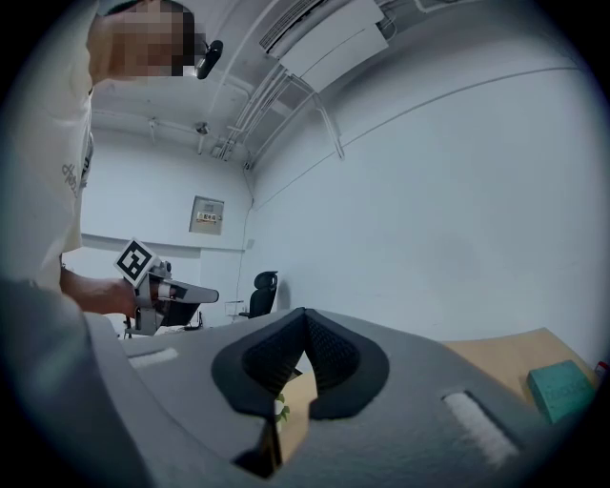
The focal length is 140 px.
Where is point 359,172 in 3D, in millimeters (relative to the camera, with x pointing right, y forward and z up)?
(378, 898, 472)

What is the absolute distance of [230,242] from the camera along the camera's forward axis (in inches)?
76.74

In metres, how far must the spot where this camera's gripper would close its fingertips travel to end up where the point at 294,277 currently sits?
1.25

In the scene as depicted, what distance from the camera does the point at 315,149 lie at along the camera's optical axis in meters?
1.25

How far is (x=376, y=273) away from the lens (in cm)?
77.2

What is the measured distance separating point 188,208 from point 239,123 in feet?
4.37

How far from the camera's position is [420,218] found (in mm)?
610

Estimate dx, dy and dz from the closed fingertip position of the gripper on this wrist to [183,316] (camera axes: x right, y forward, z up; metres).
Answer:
(-0.221, 0.098, -0.090)

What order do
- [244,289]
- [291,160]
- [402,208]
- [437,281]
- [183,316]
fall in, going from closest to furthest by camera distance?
[183,316], [437,281], [402,208], [291,160], [244,289]

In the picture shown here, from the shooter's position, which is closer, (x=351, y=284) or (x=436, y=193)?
(x=436, y=193)

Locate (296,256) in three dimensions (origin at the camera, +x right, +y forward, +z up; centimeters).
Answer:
(-7.1, 130.8, -14.7)

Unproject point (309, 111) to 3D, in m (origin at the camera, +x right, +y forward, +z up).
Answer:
(0.055, 1.367, 1.540)

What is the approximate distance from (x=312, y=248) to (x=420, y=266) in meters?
0.78

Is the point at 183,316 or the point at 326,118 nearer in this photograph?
the point at 183,316

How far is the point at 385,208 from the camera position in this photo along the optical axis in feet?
2.49

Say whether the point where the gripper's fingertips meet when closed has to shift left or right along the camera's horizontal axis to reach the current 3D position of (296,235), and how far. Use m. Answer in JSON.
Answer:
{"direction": "left", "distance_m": 0.065}

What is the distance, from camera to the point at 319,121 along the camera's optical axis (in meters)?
1.23

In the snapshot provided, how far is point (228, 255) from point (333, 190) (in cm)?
168.2

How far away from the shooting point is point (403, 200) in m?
0.68

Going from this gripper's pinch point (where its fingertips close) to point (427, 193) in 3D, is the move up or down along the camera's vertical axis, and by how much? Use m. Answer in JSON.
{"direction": "up", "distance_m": 0.292}

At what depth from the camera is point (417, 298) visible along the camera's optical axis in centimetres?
58.1

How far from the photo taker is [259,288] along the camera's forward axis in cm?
112.1

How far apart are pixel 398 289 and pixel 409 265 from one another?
138 mm

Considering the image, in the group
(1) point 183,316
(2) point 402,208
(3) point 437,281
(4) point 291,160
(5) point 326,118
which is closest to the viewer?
(1) point 183,316

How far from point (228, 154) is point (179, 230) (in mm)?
1378

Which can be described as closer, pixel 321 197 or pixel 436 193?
pixel 436 193

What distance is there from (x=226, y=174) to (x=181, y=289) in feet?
7.98
